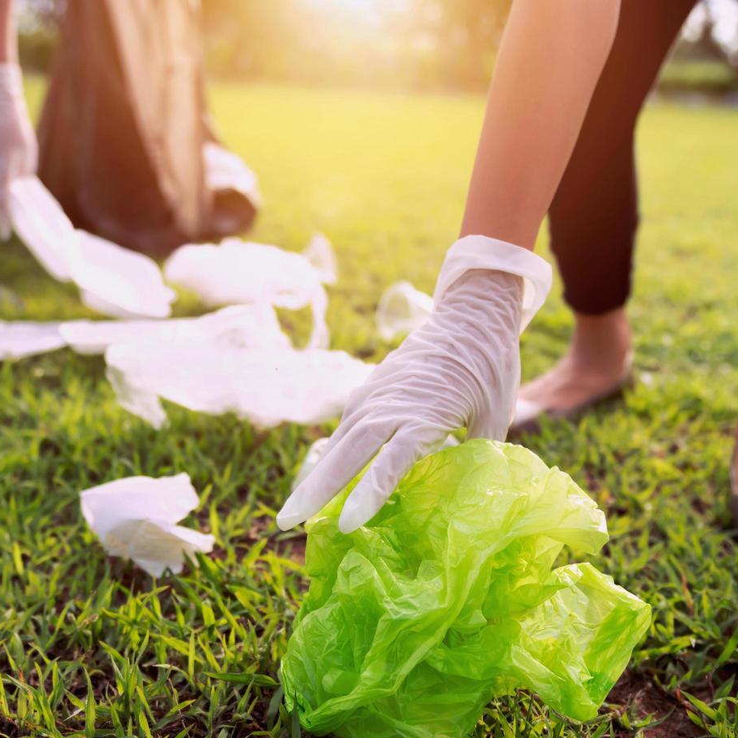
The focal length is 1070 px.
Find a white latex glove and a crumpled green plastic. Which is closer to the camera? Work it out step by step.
White latex glove: pixel (433, 381), depth ≈ 68.2 cm
Crumpled green plastic: pixel (456, 604), depth ≈ 60.4 cm
Depths: 60.4 < 68.2
Closer: crumpled green plastic
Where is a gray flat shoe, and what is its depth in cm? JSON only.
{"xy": [542, 412], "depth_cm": 106.6}
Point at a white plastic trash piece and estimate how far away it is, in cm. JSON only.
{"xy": [234, 377], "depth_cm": 96.1}
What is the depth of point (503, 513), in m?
0.62
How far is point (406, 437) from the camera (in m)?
0.65
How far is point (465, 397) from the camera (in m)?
0.69
